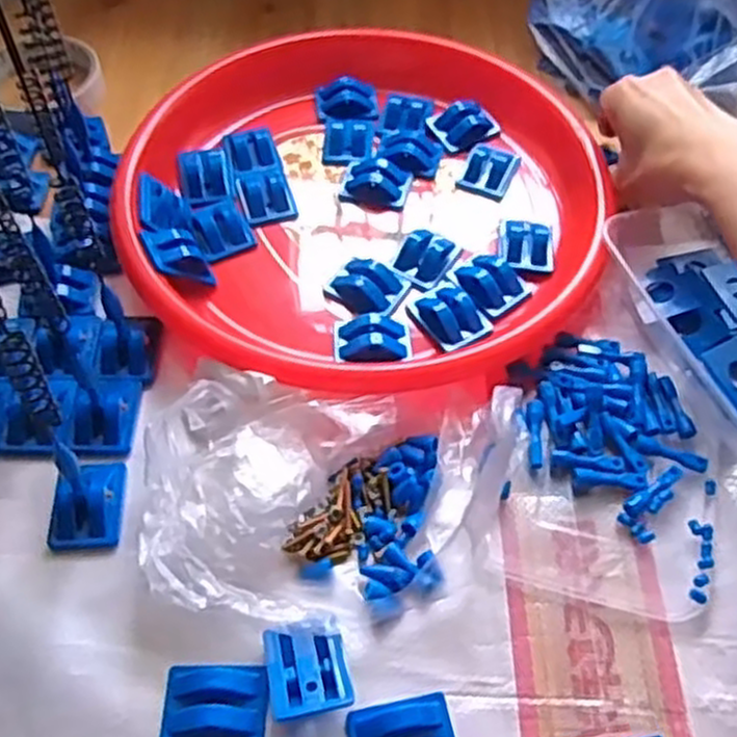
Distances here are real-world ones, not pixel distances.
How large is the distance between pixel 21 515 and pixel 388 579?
0.19m

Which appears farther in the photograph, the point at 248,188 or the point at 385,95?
the point at 385,95

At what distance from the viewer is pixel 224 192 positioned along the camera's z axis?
21.31 inches

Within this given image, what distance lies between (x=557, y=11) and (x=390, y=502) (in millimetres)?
402

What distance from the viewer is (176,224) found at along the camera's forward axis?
510 millimetres

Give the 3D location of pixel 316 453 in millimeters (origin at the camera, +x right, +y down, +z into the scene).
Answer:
(-26, 43, 417)

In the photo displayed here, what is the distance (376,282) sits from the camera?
490 millimetres

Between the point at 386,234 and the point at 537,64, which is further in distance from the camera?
the point at 537,64

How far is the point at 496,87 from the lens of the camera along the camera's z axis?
1.890ft

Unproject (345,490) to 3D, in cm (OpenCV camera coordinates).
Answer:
(-1.1, 6.1, 41.6)

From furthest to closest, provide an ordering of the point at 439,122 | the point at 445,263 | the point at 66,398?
the point at 439,122 > the point at 445,263 > the point at 66,398

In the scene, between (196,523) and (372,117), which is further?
(372,117)

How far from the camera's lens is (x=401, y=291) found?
1.617ft

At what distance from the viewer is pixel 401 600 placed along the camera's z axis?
0.39 metres

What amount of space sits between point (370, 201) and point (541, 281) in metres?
0.12

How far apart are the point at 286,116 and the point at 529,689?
16.09 inches

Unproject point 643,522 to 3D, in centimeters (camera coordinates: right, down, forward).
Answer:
(13.7, 7.6, 41.3)

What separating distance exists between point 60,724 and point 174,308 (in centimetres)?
20.8

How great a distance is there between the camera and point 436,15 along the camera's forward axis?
26.59 inches

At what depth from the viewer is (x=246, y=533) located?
377mm

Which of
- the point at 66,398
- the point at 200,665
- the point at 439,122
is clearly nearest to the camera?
the point at 200,665

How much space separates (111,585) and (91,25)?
0.46 m

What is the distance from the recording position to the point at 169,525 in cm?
38.6
